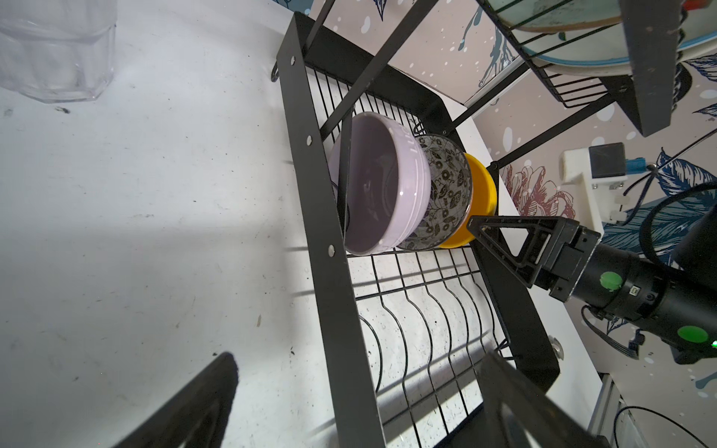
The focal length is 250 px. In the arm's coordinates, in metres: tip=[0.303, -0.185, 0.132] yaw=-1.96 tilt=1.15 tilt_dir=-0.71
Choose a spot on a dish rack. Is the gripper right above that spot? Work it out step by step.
Dish rack: pixel (412, 310)
Going straight down, the gripper lands at: (255, 379)
Error right in the image ~ 0.156 m
Error up in the image ~ 0.064 m
Image right, in the arm's axes = (cos(yaw), sin(yaw)) = (cos(-1.96), sin(-1.96)) = (-0.379, -0.925)
Image up, in the arm's axes = (-sin(yaw), cos(yaw)) = (0.925, -0.379)
Move = error right * image right + error up * image up = 0.156 * (-0.379, -0.925) + 0.064 * (0.925, -0.379) = (0.000, -0.169) m
New position = tip + move = (0.303, -0.185) + (0.000, -0.169) = (0.303, -0.354) m
Distance to move = sqrt(0.000**2 + (-0.169)**2) = 0.169 m
Lined up (within 0.02 m)? 0.169 >= 0.02, so no
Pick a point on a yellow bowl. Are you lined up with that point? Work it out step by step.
Yellow bowl: pixel (484, 201)
Going straight down, the gripper lands at: (255, 379)
Error right in the image ~ 0.182 m
Error up in the image ~ 0.156 m
Image right, in the arm's axes = (cos(yaw), sin(yaw)) = (cos(-1.96), sin(-1.96)) = (-0.379, -0.925)
Image up, in the arm's axes = (-sin(yaw), cos(yaw)) = (0.925, -0.379)
Move = error right * image right + error up * image up = 0.182 * (-0.379, -0.925) + 0.156 * (0.925, -0.379) = (0.075, -0.227) m
New position = tip + move = (0.303, -0.185) + (0.075, -0.227) = (0.378, -0.412) m
Distance to move = sqrt(0.075**2 + (-0.227)**2) = 0.239 m
Lined up (within 0.02 m)? 0.239 >= 0.02, so no
